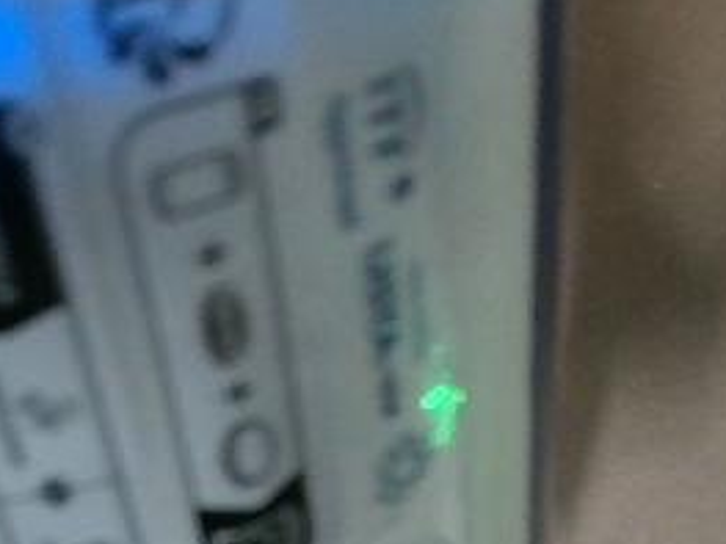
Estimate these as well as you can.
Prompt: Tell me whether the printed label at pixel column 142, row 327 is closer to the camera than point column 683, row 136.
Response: yes

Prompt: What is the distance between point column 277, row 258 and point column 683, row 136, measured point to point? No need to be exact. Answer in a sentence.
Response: Taking depth into account, point column 277, row 258 and point column 683, row 136 are 7 cm apart.

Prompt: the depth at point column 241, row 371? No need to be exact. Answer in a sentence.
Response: The picture puts point column 241, row 371 at a depth of 7 cm.

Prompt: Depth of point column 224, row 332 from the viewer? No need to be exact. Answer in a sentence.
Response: From the viewpoint of this photo, point column 224, row 332 is 7 cm away.

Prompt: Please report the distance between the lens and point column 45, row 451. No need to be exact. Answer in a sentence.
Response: The camera is separated from point column 45, row 451 by 7 cm.

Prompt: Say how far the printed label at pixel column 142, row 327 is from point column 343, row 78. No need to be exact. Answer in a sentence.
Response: The distance of the printed label at pixel column 142, row 327 from point column 343, row 78 is about 2 cm.

